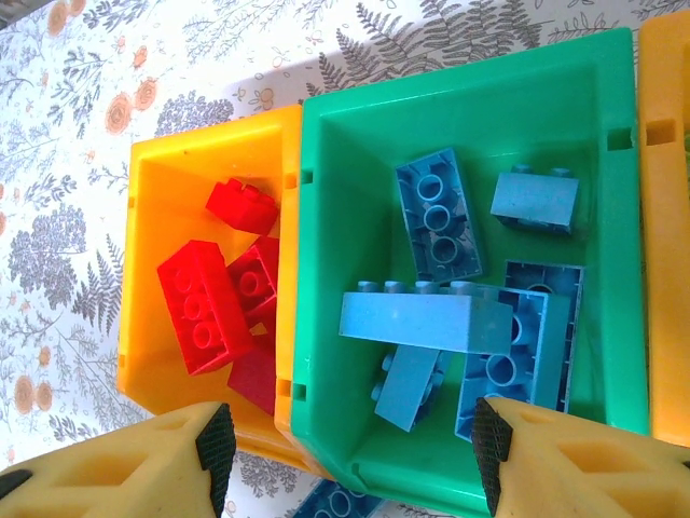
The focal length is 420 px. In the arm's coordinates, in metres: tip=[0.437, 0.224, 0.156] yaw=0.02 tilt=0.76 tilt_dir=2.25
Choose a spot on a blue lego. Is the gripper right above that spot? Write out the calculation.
Blue lego: at (530, 200)
Spot straight below the gripper: (465, 370)
Gap right in the image ≈ 0.029 m
Gap up in the image ≈ 0.069 m
Image right, in the arm's axes = (cos(yaw), sin(yaw)) = (cos(0.02), sin(0.02)) = (1.000, 0.020)
Image up, in the arm's axes = (-sin(yaw), cos(yaw)) = (-0.020, 1.000)
Move = gap right * image right + gap up * image up = 0.029 * (1.000, 0.020) + 0.069 * (-0.020, 1.000) = (0.028, 0.070) m
Target = tip + move = (0.437, 0.224) + (0.028, 0.070) = (0.465, 0.294) m
Distance to move = sqrt(0.028^2 + 0.070^2) = 0.075 m
Lined up (within 0.02 m)? 0.075 >= 0.02, so no
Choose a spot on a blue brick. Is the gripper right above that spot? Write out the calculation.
Blue brick: at (429, 317)
Spot straight below the gripper: (465, 370)
Gap right in the image ≈ -0.004 m
Gap up in the image ≈ 0.022 m
Image right, in the arm's axes = (cos(yaw), sin(yaw)) = (cos(0.02), sin(0.02)) = (1.000, 0.020)
Image up, in the arm's axes = (-sin(yaw), cos(yaw)) = (-0.020, 1.000)
Move = gap right * image right + gap up * image up = -0.004 * (1.000, 0.020) + 0.022 * (-0.020, 1.000) = (-0.004, 0.022) m
Target = tip + move = (0.437, 0.224) + (-0.004, 0.022) = (0.433, 0.246) m
Distance to move = sqrt((-0.004)^2 + 0.022^2) = 0.022 m
Lined up (within 0.02 m)? 0.022 >= 0.02, so no
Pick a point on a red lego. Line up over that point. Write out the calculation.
Red lego: at (205, 308)
Spot straight below the gripper: (465, 370)
Gap right in the image ≈ -0.123 m
Gap up in the image ≈ 0.028 m
Image right, in the arm's axes = (cos(yaw), sin(yaw)) = (cos(0.02), sin(0.02)) = (1.000, 0.020)
Image up, in the arm's axes = (-sin(yaw), cos(yaw)) = (-0.020, 1.000)
Move = gap right * image right + gap up * image up = -0.123 * (1.000, 0.020) + 0.028 * (-0.020, 1.000) = (-0.124, 0.026) m
Target = tip + move = (0.437, 0.224) + (-0.124, 0.026) = (0.313, 0.250) m
Distance to move = sqrt((-0.124)^2 + 0.026^2) = 0.127 m
Lined up to begin with (within 0.02 m)? 0.127 >= 0.02, so no
